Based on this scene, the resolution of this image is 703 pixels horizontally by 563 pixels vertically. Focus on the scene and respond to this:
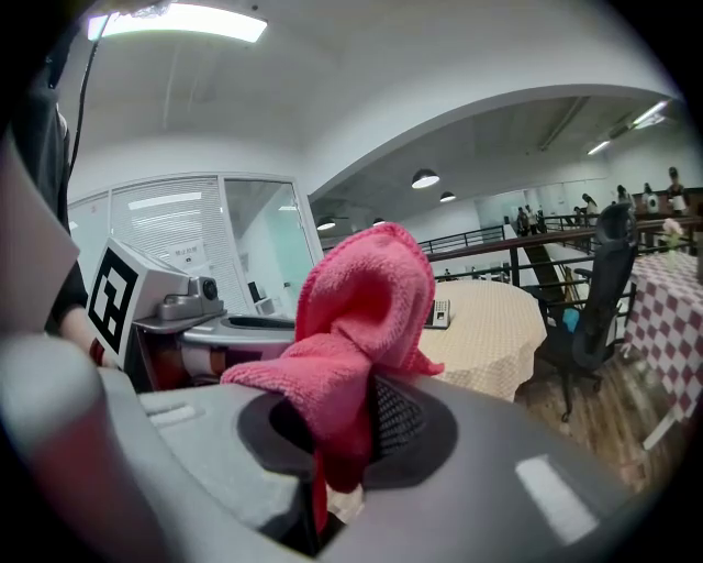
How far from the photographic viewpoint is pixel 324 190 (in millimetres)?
2417

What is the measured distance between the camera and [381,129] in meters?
1.494

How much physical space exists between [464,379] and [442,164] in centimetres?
693.3

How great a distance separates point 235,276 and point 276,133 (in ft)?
7.754

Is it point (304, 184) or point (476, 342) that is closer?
point (476, 342)

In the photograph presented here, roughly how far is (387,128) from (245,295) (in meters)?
2.456

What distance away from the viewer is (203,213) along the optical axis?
4.439ft

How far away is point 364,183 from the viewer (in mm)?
5689

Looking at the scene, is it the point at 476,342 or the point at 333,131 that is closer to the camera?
the point at 476,342

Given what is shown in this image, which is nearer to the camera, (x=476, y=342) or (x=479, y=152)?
(x=476, y=342)

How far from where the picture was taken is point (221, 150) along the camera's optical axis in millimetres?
1450

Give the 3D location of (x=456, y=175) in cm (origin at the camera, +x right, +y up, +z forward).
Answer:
(425.2, 425.1, 542.8)

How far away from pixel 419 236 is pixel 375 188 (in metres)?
3.320

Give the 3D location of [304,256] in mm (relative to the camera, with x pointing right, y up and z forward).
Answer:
(-730, 356, 2495)

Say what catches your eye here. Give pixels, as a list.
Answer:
- cloth (357, 296)

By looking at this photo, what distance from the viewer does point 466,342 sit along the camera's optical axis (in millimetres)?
590

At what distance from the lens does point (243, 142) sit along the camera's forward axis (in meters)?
1.650

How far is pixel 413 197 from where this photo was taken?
22.904ft
